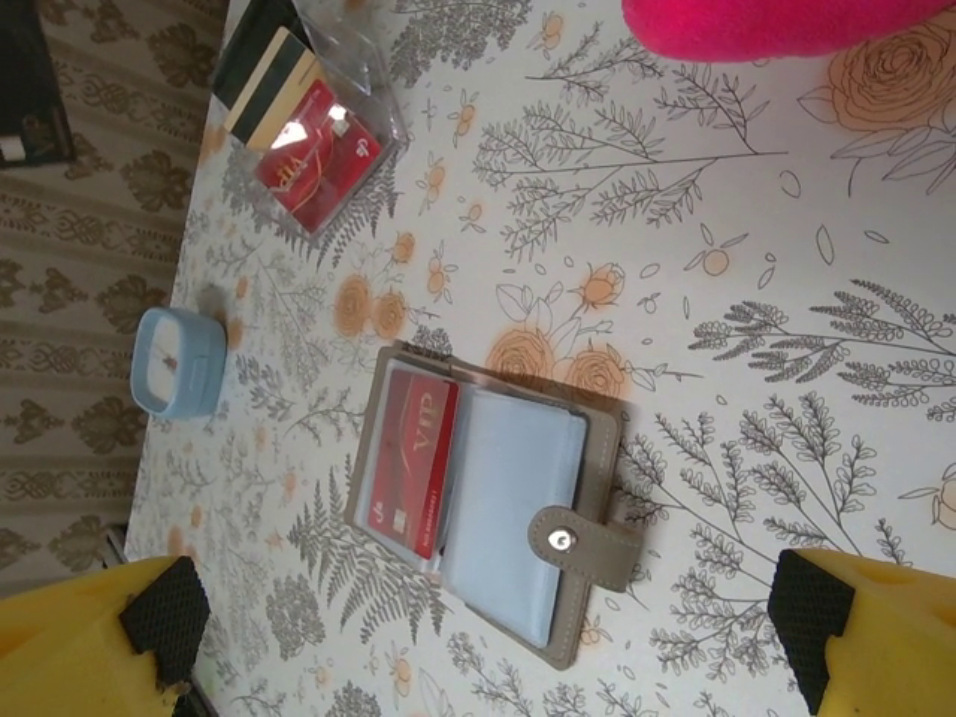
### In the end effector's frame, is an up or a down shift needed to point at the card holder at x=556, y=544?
Down

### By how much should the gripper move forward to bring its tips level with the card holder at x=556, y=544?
0.089 meters

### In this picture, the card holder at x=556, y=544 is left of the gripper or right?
Right

